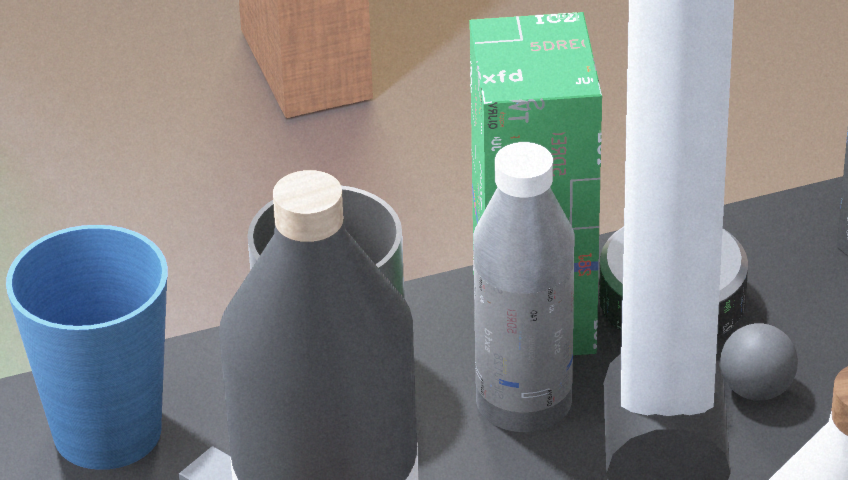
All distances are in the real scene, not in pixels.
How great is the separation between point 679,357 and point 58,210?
6.084 feet

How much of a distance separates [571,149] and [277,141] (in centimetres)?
173.0

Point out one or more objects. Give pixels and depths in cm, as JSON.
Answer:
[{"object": "cup", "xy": [98, 362], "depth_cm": 146.9}, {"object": "ball", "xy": [759, 362], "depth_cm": 153.4}]

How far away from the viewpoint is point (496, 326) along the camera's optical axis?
1503 millimetres

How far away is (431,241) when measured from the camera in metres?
3.065

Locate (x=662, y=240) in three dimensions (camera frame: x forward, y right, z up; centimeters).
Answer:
(130.1, 11.1, 0.0)

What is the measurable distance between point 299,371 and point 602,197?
190.4cm

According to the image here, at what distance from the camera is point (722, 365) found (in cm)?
155.0

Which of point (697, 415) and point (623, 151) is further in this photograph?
point (623, 151)

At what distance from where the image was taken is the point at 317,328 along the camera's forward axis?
48.37 inches

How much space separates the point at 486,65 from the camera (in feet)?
4.916

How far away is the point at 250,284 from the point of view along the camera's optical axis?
4.088 feet

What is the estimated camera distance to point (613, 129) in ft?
10.536

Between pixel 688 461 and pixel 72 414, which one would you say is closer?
pixel 688 461

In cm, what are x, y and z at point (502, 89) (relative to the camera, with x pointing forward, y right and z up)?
(148.2, 4.2, 8.0)

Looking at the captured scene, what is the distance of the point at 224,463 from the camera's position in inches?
58.87

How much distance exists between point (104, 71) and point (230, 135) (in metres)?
0.203

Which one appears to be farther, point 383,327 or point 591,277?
point 591,277
